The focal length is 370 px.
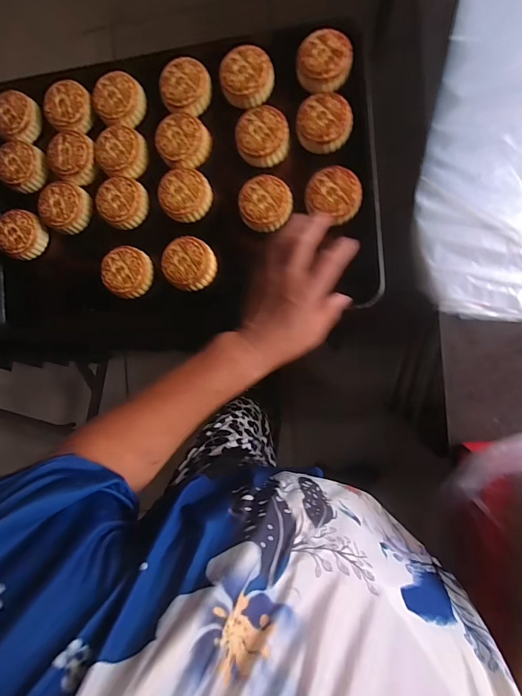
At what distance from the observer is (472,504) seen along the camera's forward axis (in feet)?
1.47

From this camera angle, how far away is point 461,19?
55.5 cm

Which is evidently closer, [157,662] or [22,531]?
[157,662]

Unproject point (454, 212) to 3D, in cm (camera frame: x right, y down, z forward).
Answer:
(28.7, -20.1, 54.2)

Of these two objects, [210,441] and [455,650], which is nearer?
[455,650]

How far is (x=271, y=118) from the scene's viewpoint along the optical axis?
512mm

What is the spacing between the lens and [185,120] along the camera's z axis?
52.9 cm

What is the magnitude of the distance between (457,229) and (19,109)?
69.3 centimetres

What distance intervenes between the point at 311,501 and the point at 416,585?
110mm

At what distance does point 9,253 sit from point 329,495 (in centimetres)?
58.0

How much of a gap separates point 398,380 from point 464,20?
806 mm

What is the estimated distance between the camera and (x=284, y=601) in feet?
0.69

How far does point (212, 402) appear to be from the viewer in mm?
343

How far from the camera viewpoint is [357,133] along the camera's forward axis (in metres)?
0.50

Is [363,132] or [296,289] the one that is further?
[363,132]

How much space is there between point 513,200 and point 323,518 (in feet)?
1.72

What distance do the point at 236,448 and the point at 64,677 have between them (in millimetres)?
490

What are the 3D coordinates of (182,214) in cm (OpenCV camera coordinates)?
(-11.5, -19.5, 53.3)

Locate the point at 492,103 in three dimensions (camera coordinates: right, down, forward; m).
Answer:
(0.344, -0.362, 0.543)

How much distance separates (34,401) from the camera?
1391mm

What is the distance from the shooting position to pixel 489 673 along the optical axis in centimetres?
25.9

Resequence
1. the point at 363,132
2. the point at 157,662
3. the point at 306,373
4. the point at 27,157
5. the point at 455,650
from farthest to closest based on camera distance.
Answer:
the point at 306,373, the point at 27,157, the point at 363,132, the point at 455,650, the point at 157,662

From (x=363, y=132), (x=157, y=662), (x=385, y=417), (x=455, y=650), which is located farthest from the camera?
(x=385, y=417)
